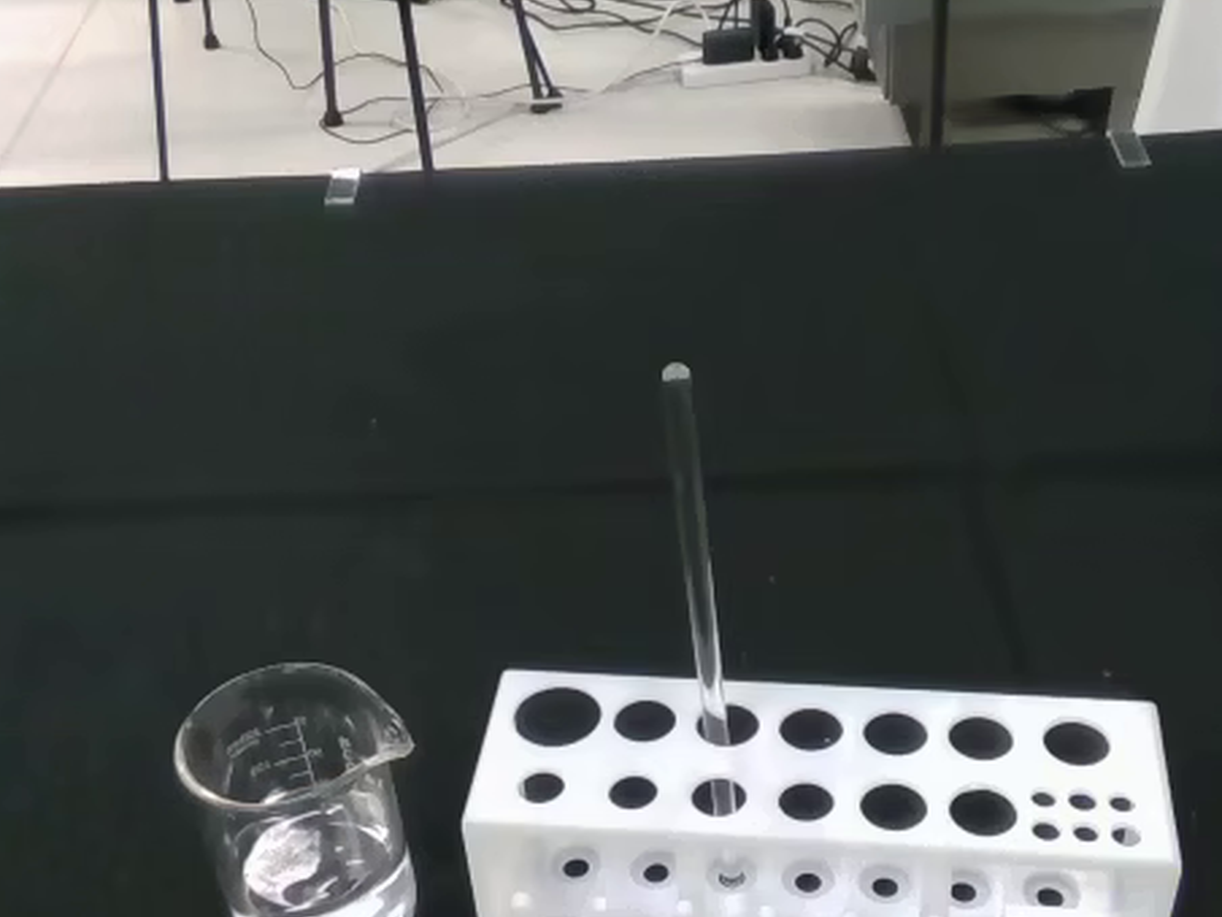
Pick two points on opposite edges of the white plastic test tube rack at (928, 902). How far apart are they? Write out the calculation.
Real size ≈ 22.4 cm
Edge pixels: (471, 871), (1167, 907)
Size in the image = √((1167 - 471)² + (907 - 871)²) = 697 px
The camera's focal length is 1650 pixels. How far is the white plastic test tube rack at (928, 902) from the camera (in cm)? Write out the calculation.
Depth = focal length × real size / size in the image = 1650 × 22.4 / 697 = 53.0 cm
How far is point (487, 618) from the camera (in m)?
0.732
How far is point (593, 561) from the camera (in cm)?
76.0
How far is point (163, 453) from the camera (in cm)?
82.9
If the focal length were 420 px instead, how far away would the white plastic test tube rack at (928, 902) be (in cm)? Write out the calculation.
Depth = focal length × real size / size in the image = 420 × 22.4 / 697 = 13.5 cm
